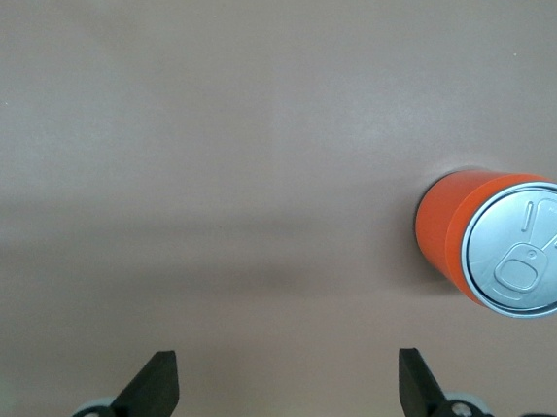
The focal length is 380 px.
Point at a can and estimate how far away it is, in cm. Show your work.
Location: (517, 240)
Opposite edges: (478, 303), (538, 176)
Apparent span = sqrt((538 - 478)^2 + (303 - 176)^2) = 140 px
Actual span: about 16.4 cm
Distance from the camera = focal length * actual span / apparent span = 380 * 16.4 / 140 = 44.5 cm
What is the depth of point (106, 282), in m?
0.691
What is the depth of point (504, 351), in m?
0.672
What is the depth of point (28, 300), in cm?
70.2
